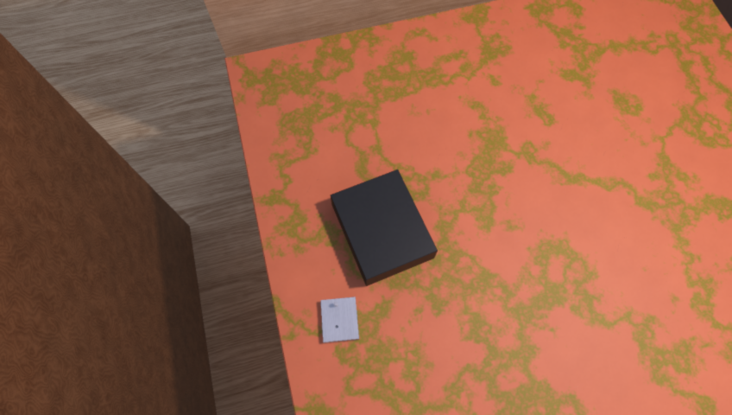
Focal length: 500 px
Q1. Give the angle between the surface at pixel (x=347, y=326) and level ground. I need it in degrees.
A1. 0

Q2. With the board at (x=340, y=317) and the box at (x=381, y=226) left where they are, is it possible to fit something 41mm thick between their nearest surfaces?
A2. No

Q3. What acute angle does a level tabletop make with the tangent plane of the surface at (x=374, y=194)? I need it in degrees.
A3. 0

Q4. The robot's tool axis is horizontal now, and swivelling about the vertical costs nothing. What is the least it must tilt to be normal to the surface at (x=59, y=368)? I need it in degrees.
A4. 0

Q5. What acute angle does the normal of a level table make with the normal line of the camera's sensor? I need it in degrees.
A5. 22

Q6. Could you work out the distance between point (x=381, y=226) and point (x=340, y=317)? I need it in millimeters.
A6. 153

